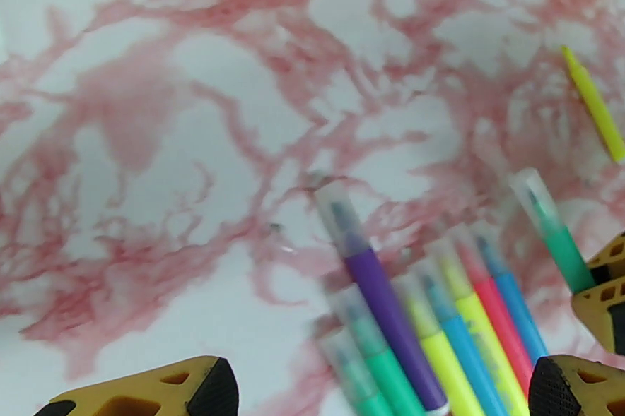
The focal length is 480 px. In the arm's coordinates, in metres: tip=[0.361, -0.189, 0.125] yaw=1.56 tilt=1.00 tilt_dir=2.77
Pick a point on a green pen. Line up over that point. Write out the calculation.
Green pen: pixel (351, 307)
Going straight down, the gripper lands at: (219, 355)
Offset right in the image ≈ 0.061 m
Offset up in the image ≈ 0.027 m
Image right, in the arm's axes = (cos(yaw), sin(yaw)) = (cos(1.56), sin(1.56)) = (0.011, 1.000)
Image up, in the arm's axes = (-sin(yaw), cos(yaw)) = (-1.000, 0.011)
Move = offset right × image right + offset up × image up = 0.061 × (0.011, 1.000) + 0.027 × (-1.000, 0.011) = (-0.026, 0.061) m
Goal = tip + move = (0.361, -0.189) + (-0.026, 0.061) = (0.335, -0.128) m
Distance to move = √((-0.026)² + 0.061²) = 0.066 m
Lined up before moving (within 0.02 m)? 0.066 ≥ 0.02, so no
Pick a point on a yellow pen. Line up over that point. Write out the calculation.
Yellow pen: pixel (609, 131)
Going straight down, the gripper lands at: (219, 355)
Offset right in the image ≈ 0.316 m
Offset up in the image ≈ 0.180 m
Image right, in the arm's axes = (cos(yaw), sin(yaw)) = (cos(1.56), sin(1.56)) = (0.011, 1.000)
Image up, in the arm's axes = (-sin(yaw), cos(yaw)) = (-1.000, 0.011)
Move = offset right × image right + offset up × image up = 0.316 × (0.011, 1.000) + 0.180 × (-1.000, 0.011) = (-0.177, 0.318) m
Goal = tip + move = (0.361, -0.189) + (-0.177, 0.318) = (0.184, 0.129) m
Distance to move = √((-0.177)² + 0.318²) = 0.364 m
Lined up before moving (within 0.02 m)? 0.364 ≥ 0.02, so no
